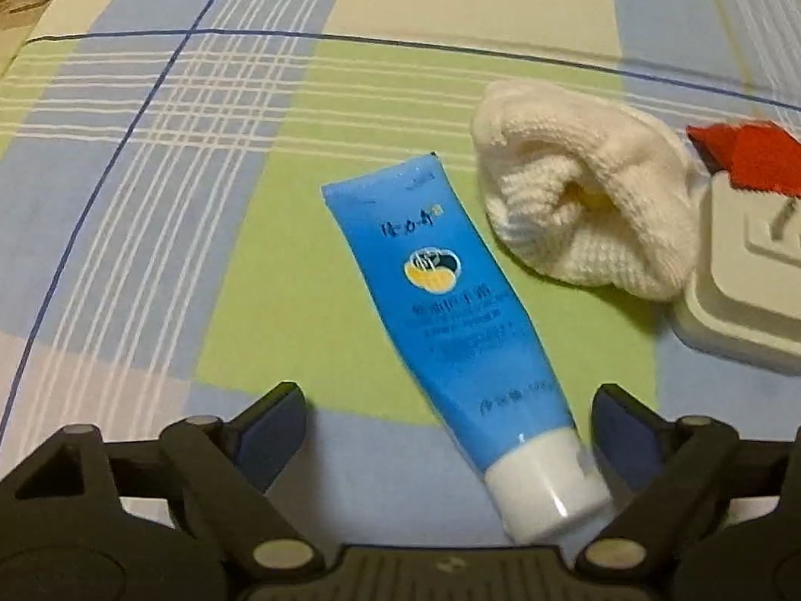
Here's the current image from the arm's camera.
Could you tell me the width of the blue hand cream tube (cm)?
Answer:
Approx. 3.9 cm
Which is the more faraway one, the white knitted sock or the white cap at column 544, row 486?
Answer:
The white knitted sock
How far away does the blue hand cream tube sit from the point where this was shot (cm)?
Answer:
Approx. 16.8 cm
